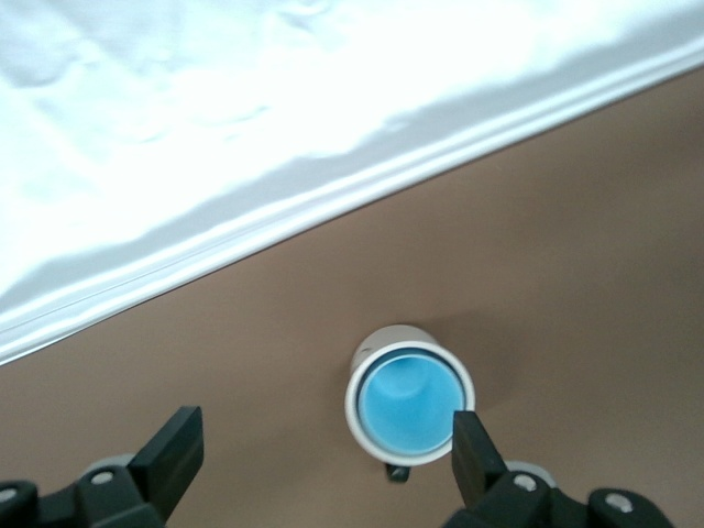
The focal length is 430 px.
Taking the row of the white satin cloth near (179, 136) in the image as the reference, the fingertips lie below it.
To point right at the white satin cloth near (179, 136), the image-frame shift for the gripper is up.
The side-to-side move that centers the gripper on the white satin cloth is 14.7 cm to the left.
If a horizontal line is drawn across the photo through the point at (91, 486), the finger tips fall above it.
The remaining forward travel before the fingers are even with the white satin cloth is 23.0 cm.
